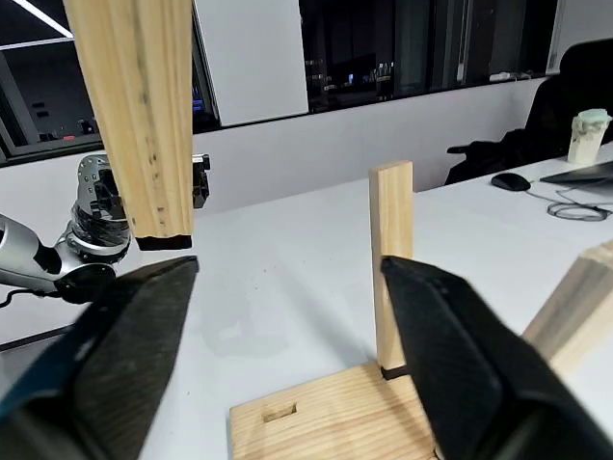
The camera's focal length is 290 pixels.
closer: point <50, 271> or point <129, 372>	point <129, 372>
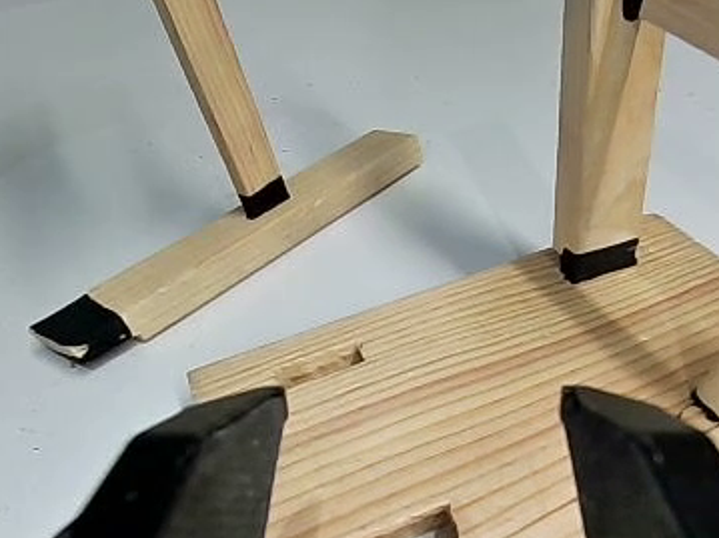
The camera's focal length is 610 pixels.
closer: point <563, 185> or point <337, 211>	point <563, 185>
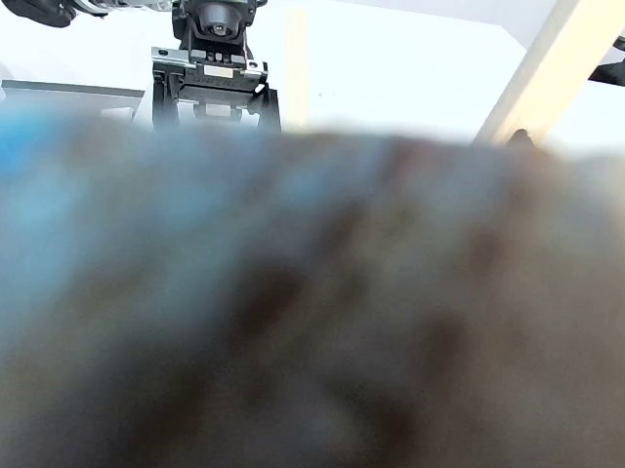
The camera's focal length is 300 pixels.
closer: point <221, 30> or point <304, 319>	point <304, 319>
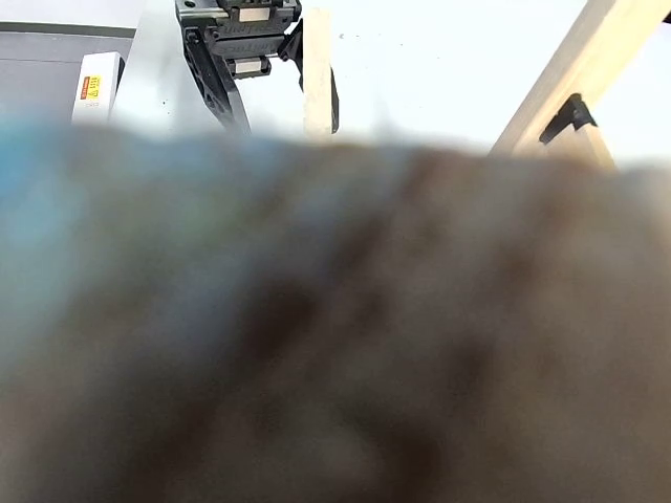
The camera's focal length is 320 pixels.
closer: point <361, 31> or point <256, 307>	point <256, 307>
